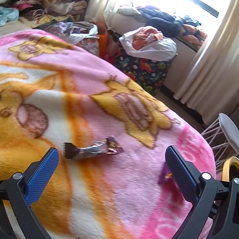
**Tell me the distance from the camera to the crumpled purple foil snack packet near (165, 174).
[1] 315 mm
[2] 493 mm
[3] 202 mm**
3

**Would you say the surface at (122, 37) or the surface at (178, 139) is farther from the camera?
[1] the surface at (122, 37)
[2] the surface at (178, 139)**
1

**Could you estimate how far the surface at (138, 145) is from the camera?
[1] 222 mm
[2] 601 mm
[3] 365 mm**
1

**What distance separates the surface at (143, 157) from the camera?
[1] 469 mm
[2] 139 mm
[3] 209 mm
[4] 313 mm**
3

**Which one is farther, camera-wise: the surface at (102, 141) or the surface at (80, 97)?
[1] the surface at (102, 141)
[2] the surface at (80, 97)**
2

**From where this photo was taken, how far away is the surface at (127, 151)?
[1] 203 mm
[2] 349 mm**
1

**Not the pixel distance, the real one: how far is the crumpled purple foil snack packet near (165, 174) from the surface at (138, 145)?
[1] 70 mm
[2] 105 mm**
1

